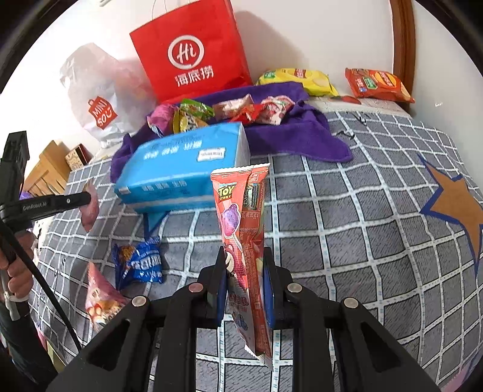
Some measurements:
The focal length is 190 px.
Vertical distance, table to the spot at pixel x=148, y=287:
0 in
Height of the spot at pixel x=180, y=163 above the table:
2 in
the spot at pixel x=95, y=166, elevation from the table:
1 in
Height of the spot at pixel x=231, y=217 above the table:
3 in
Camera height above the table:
6 in
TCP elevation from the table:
1 in
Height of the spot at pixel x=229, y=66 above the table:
4 in
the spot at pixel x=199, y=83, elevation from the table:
3 in
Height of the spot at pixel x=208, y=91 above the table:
2 in
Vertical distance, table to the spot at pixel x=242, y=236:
3 in
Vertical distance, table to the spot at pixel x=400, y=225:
0 in
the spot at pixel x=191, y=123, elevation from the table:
2 in
